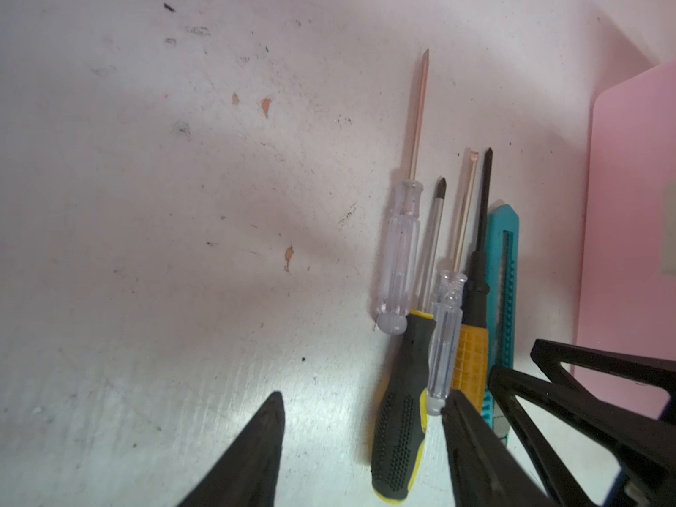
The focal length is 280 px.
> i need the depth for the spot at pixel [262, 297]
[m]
0.130 m
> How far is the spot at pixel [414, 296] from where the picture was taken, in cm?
15.8 cm
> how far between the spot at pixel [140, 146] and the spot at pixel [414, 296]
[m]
0.140 m
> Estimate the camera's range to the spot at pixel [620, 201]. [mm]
196 mm
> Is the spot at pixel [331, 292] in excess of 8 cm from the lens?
yes
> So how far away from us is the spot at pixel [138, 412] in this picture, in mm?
115 mm
